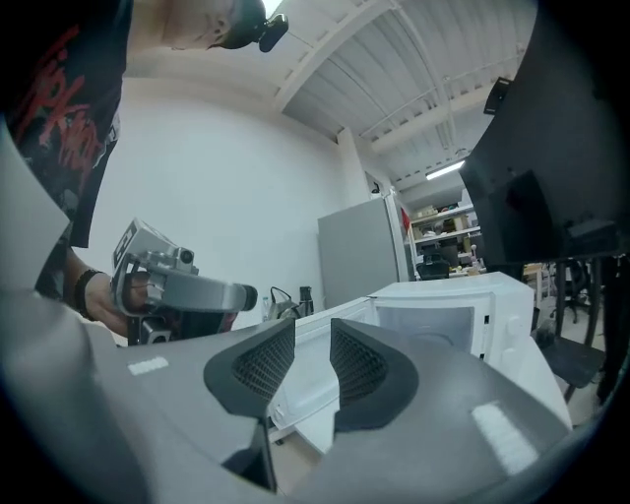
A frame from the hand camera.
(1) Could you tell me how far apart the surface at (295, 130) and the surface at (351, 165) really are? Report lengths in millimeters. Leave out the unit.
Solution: 742
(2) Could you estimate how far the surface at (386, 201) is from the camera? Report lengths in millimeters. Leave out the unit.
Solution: 781
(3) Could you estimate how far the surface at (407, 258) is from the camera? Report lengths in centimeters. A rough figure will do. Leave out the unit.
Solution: 71
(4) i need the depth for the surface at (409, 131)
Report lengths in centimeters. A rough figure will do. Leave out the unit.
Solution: 150
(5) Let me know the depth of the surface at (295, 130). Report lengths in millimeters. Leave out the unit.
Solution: 1332
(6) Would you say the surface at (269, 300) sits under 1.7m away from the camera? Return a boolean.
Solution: True
